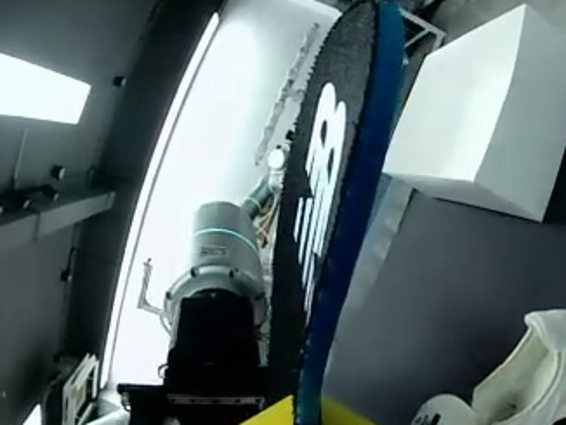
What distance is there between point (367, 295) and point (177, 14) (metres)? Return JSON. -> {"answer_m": 4.85}
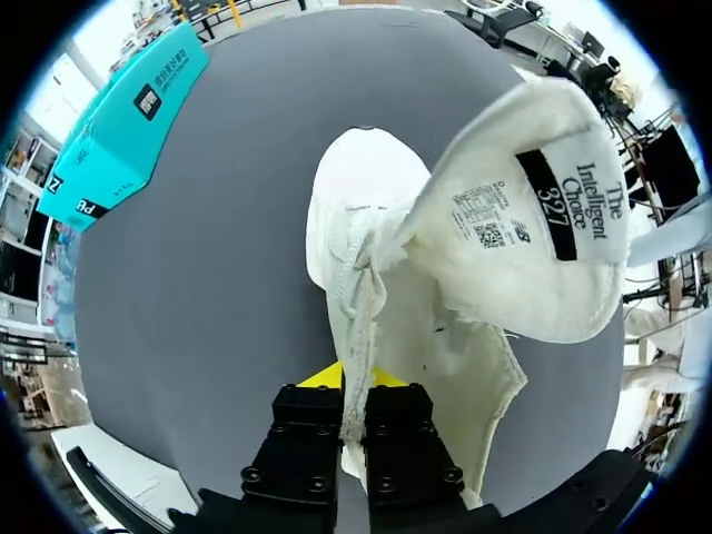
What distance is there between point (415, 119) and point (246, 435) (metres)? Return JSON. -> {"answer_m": 0.38}
